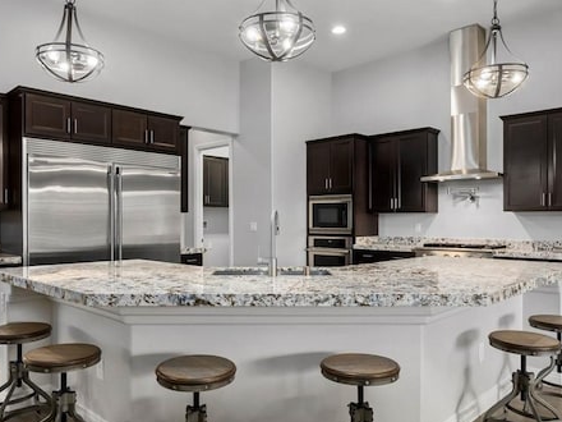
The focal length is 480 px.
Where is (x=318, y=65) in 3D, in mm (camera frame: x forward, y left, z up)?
(7181, -562, 2171)

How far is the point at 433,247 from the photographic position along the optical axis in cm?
587

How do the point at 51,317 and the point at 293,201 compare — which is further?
the point at 293,201

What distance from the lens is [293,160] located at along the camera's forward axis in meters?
6.89

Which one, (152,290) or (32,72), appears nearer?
(152,290)

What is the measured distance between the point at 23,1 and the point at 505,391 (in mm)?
5543

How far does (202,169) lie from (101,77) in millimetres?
2863

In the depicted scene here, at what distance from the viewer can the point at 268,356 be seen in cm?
241

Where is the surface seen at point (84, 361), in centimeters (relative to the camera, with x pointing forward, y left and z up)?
(230, 94, -72)

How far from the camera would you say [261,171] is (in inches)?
265

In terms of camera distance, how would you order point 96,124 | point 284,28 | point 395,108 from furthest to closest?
point 395,108 → point 96,124 → point 284,28

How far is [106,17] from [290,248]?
371 cm

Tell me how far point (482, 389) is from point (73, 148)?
4.00 meters

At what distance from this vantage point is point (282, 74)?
22.0 feet

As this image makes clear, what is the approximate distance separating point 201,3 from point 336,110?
2.99 meters

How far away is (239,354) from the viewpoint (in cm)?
241

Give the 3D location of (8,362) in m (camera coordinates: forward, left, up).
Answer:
(3.07, 1.76, -0.97)

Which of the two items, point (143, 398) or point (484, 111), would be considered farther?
point (484, 111)

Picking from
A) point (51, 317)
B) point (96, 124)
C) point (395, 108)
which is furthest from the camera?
point (395, 108)

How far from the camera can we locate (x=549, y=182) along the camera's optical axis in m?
5.03

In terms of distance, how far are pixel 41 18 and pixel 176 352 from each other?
4.24 meters

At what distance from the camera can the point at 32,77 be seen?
191 inches

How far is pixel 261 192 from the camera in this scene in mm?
6756
